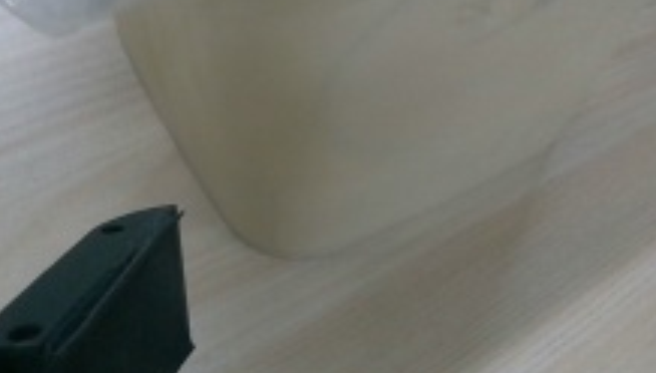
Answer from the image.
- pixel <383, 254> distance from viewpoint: 21.6 cm
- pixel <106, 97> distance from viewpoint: 24.3 cm
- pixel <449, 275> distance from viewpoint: 21.3 cm
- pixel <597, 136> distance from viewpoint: 25.5 cm
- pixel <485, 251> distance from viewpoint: 22.0 cm
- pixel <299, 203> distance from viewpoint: 18.4 cm
